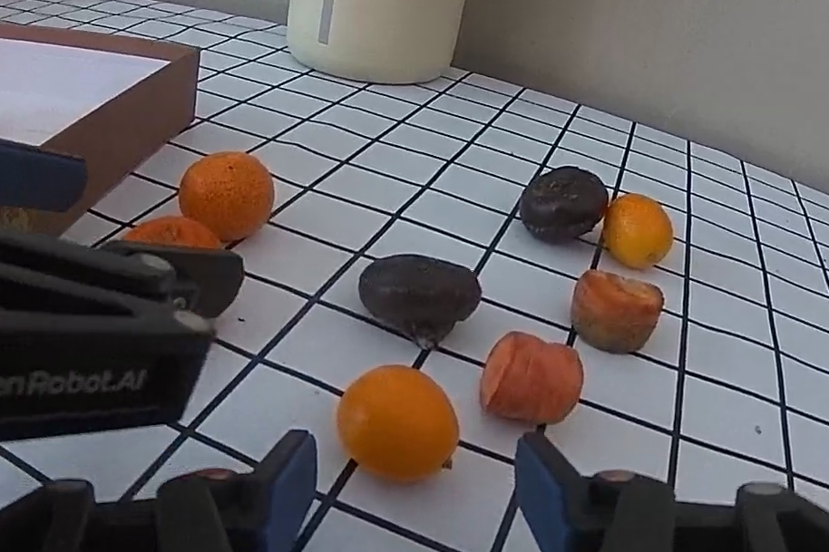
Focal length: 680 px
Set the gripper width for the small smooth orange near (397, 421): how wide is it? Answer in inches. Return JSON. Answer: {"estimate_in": 1.2}
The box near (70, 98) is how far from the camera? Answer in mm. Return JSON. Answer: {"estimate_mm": 368}
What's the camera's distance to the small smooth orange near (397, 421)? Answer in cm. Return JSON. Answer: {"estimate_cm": 17.7}
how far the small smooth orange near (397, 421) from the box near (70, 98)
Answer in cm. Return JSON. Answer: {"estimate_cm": 32.1}
